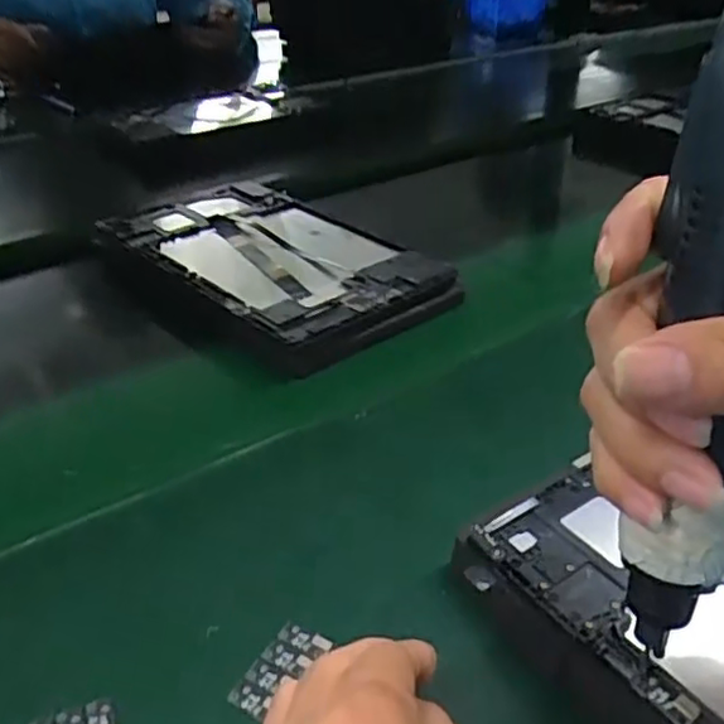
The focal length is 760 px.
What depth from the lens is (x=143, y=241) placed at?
1.826 ft

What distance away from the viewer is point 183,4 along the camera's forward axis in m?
1.096

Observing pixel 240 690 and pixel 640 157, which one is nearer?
pixel 240 690

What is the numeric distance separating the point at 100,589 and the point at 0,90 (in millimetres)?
705

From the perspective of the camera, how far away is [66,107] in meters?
0.877

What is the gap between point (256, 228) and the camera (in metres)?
0.568

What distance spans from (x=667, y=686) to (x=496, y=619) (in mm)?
63

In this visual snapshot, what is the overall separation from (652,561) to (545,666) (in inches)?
2.82

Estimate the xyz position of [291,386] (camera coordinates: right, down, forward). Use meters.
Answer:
(-0.041, 0.014, 0.440)

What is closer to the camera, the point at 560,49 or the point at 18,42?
the point at 18,42

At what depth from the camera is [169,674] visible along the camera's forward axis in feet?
0.941

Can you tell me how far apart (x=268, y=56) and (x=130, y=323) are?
2.412ft

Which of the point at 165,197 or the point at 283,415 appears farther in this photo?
the point at 165,197

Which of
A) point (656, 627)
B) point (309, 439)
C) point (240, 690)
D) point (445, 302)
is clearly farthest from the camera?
point (445, 302)

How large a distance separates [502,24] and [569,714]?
1145mm

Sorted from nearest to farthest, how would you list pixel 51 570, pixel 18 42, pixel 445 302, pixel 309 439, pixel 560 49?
pixel 51 570
pixel 309 439
pixel 445 302
pixel 18 42
pixel 560 49

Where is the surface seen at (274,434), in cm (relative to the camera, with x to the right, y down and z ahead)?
(-4.6, 3.8, 40.1)

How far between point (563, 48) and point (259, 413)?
2.959ft

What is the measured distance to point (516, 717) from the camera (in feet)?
0.867

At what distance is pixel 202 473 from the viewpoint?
37.9cm

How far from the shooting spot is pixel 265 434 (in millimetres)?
399

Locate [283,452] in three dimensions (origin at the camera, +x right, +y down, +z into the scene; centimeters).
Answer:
(-4.1, 4.7, 39.7)

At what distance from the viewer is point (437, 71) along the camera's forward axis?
1034mm
